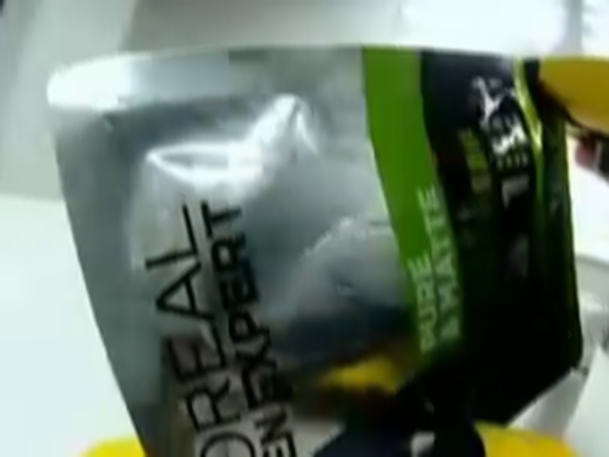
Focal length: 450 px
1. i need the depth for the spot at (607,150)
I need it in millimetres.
Around 171 millimetres.
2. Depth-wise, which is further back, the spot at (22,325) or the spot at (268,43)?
The spot at (268,43).
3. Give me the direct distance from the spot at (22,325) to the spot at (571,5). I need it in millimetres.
Around 3015 millimetres.
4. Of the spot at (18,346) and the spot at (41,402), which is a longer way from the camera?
The spot at (18,346).
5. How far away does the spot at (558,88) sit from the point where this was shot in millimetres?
Around 129 millimetres.
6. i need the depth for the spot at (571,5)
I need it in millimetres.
Around 2185 millimetres.
